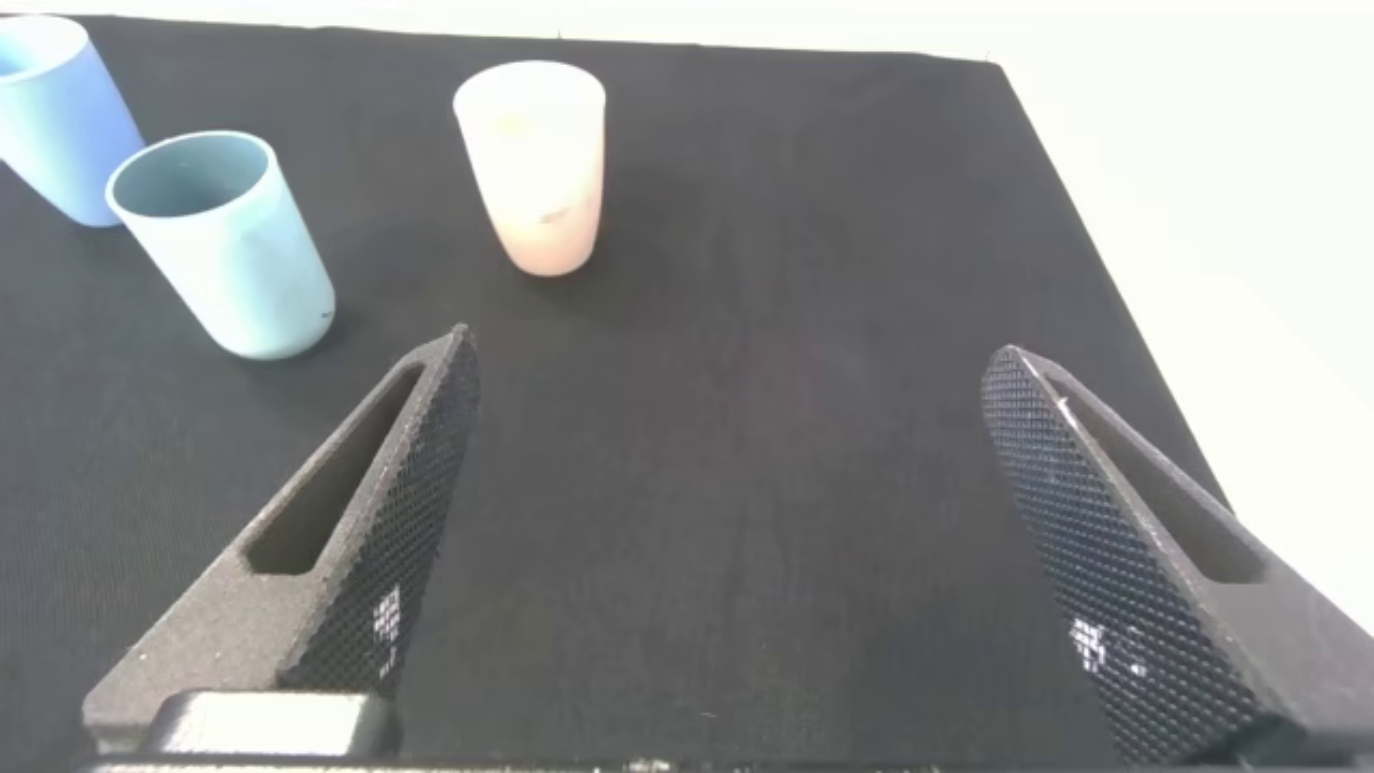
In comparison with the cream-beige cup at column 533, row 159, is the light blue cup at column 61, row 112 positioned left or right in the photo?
left
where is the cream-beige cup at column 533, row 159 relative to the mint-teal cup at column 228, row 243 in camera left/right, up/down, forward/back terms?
133 millimeters to the right; 51 millimeters up; 39 millimeters forward
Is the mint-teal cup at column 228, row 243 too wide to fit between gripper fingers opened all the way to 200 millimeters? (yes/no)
no
